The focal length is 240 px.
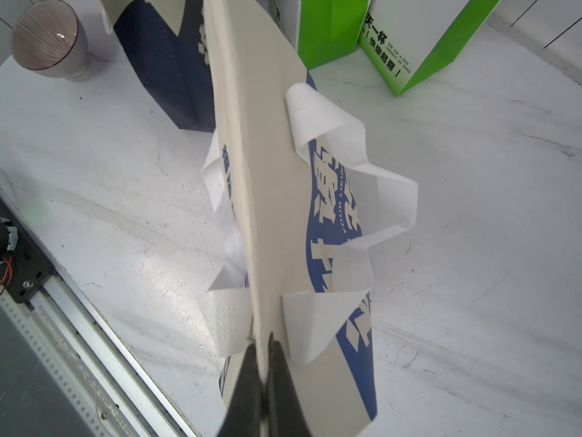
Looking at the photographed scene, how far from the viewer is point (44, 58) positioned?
367 millimetres

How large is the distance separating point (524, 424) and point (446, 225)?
0.238 meters

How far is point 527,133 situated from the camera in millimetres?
390

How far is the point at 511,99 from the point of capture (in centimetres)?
39.7

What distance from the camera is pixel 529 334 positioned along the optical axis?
0.349 m

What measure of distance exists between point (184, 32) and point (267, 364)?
0.250 metres

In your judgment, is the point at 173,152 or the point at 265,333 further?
the point at 173,152

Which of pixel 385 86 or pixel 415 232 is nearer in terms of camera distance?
pixel 415 232

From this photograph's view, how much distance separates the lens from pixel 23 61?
1.115 feet

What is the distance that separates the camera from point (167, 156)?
0.370 metres

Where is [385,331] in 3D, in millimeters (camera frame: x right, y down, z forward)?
(124, 141, 343)

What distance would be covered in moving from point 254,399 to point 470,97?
1.574 ft

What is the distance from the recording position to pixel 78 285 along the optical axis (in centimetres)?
33.7

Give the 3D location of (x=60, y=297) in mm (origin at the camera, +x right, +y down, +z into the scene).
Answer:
(-356, 113, 336)

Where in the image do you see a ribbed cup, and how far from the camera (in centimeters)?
(49, 42), 36.7 centimeters

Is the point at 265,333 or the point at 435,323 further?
the point at 435,323

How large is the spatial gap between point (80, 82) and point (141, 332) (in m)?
0.408

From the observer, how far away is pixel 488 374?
340 millimetres
